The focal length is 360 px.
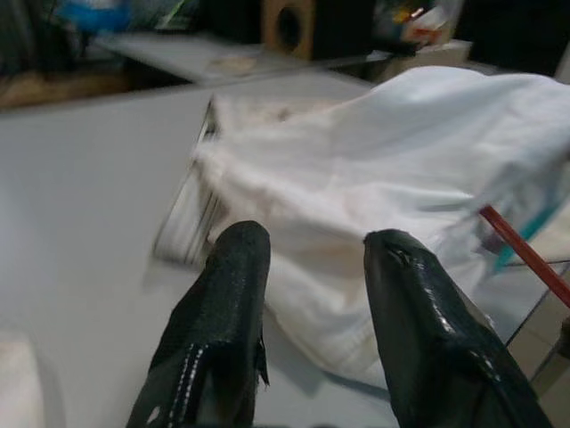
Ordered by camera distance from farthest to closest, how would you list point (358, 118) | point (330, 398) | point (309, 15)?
point (309, 15) > point (358, 118) > point (330, 398)

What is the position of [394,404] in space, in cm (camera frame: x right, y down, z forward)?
(2.2, 3.9, 7.5)

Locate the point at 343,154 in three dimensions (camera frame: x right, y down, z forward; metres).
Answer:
(0.039, -0.043, 0.257)

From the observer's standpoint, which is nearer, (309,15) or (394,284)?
(394,284)

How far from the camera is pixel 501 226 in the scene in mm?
226

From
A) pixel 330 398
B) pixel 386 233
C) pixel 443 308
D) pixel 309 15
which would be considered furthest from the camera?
pixel 309 15

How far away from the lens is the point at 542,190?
0.231 meters

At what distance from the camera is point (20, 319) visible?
0.809ft

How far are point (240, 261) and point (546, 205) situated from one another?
0.241m

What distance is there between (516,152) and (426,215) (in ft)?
0.217

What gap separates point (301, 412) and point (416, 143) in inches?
7.14

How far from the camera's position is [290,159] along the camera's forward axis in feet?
0.892

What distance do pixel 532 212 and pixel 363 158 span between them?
0.381ft

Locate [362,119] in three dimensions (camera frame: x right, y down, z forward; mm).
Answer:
(51, -66, 250)

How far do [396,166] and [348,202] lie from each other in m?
0.043

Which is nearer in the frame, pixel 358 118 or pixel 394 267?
pixel 394 267

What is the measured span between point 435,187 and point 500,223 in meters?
0.046

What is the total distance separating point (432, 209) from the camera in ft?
0.731

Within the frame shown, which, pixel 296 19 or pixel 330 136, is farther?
pixel 296 19

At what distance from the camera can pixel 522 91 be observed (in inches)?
9.35

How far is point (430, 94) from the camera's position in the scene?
0.239m

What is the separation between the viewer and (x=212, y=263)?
7.7 centimetres

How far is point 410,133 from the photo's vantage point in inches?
9.57
